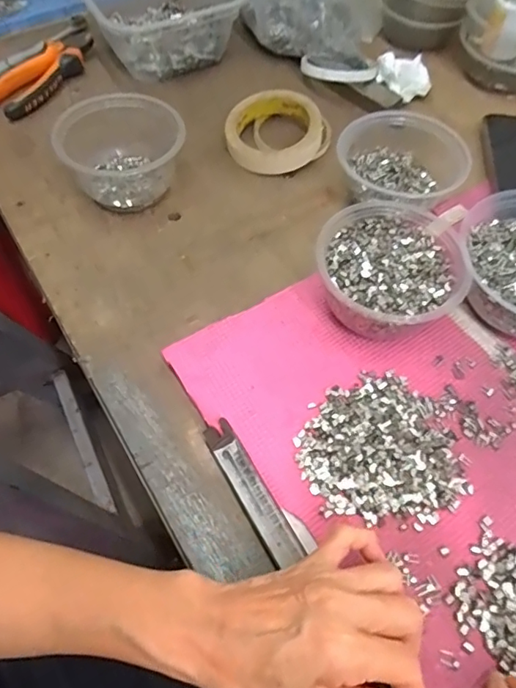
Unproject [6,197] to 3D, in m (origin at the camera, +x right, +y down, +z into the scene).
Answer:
(-0.241, -0.141, 0.516)

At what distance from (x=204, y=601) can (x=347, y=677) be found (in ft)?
0.27

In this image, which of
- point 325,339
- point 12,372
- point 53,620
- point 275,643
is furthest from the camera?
point 12,372

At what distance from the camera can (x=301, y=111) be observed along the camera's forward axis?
56.5cm

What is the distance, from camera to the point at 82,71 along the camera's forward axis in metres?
0.61

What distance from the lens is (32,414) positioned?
1133 mm

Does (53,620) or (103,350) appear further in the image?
(103,350)

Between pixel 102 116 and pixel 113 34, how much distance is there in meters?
0.14

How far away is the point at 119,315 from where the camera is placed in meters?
0.46

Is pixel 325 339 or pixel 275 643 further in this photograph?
pixel 325 339

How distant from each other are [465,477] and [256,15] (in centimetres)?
55.4

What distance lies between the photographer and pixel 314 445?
1.273 ft

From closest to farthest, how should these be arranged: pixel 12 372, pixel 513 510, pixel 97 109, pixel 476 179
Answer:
pixel 513 510 → pixel 97 109 → pixel 476 179 → pixel 12 372

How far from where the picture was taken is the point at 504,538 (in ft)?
1.18

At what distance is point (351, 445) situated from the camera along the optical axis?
1.259ft

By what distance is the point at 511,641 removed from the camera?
0.33 metres

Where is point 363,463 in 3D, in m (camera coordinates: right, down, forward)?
(0.074, 0.084, 0.377)

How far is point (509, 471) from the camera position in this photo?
0.38 metres

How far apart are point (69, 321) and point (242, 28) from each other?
425mm

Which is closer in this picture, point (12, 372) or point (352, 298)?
point (352, 298)

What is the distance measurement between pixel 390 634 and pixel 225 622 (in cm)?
8.8

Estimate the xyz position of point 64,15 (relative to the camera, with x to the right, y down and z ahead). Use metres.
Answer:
(-0.237, -0.403, 0.658)

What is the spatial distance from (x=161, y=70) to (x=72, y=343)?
366 mm
